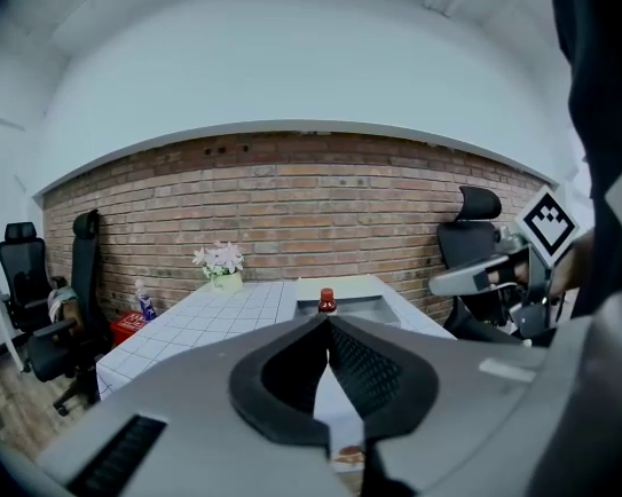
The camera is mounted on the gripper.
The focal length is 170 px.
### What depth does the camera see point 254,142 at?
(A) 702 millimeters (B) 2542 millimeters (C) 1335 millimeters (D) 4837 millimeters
(A)

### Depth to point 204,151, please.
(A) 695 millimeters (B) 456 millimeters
(A)

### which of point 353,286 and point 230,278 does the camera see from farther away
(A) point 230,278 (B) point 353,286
(A)

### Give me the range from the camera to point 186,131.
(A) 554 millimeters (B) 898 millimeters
(A)

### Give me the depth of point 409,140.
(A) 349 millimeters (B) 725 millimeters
(B)

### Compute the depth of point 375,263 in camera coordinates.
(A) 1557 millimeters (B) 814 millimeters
(B)

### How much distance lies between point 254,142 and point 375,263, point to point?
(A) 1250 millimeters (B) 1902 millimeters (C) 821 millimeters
(C)

